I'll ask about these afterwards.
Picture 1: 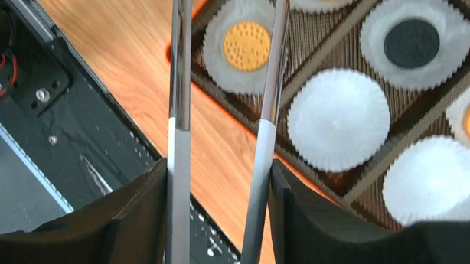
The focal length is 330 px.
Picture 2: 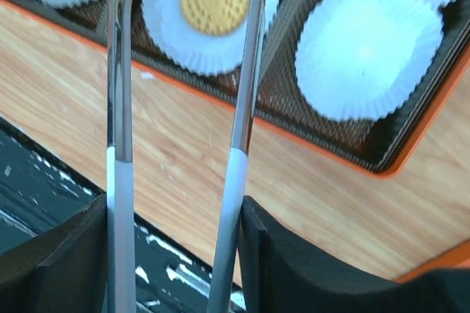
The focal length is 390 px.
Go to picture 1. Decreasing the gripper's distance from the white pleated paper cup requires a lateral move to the right.
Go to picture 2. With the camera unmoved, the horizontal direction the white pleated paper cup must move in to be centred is left.
